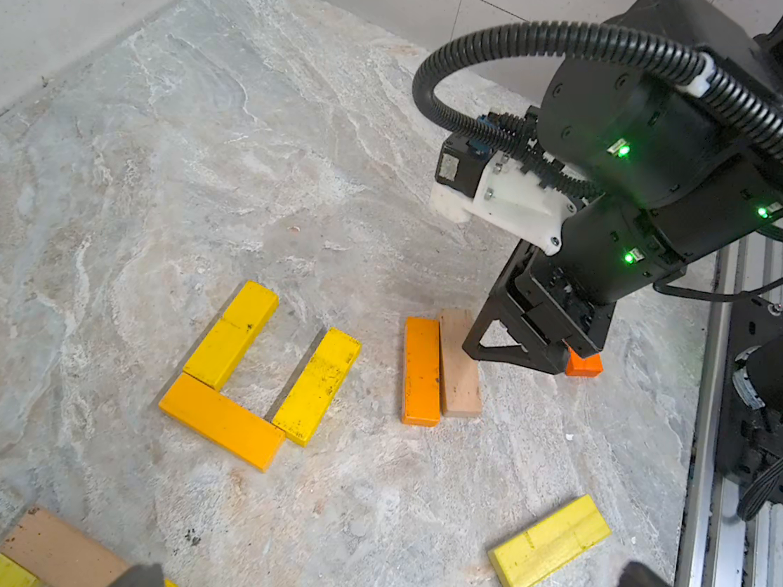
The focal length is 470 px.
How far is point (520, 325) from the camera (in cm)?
29.0
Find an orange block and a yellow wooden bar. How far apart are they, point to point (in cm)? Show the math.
Orange block: at (424, 330), depth: about 40.6 cm
Yellow wooden bar: at (227, 341), depth: about 37.0 cm
Gap across the image: about 15.7 cm
Depth gap = 40.6 - 37.0 = 3.6 cm
Straight-line distance = sqrt(gap across the image^2 + depth gap^2) = sqrt(15.7^2 + 3.6^2) = 16.1 cm
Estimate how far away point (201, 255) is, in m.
0.417
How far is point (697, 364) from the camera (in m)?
0.449
